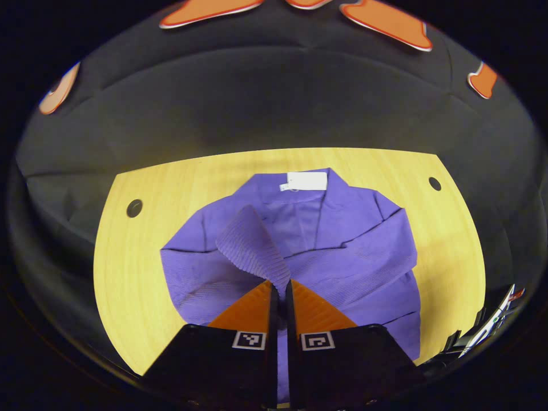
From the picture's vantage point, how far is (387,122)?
323mm

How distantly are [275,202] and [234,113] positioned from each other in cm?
21.5

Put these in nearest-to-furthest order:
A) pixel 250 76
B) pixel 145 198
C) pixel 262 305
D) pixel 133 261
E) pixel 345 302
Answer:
pixel 262 305, pixel 250 76, pixel 345 302, pixel 133 261, pixel 145 198

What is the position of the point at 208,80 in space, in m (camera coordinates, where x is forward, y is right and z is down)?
(0.200, -0.100, -0.213)

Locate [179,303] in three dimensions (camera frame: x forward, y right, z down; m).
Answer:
(0.254, -0.173, 0.199)

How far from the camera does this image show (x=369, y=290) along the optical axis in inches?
10.22

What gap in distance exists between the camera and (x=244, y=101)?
26.1 cm

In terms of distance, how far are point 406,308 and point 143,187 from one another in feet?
2.337

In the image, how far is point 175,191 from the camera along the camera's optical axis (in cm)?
40.3

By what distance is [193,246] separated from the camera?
0.321 m

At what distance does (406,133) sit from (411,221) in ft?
0.881

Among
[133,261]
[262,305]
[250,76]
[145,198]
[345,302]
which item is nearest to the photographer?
[262,305]

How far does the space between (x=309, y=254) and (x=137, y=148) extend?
1.542ft

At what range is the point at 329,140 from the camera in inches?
16.55

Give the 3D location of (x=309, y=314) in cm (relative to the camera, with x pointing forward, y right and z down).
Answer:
(8.6, 2.0, 7.1)

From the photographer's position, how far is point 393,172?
16.97 inches

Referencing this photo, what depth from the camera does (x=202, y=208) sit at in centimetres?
36.6

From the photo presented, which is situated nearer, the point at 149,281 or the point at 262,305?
the point at 262,305

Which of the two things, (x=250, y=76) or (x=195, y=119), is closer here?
(x=250, y=76)

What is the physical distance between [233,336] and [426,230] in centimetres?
48.2

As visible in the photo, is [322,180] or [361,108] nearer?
[361,108]

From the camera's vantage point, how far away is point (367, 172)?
1.405 ft

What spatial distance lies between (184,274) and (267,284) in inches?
9.34
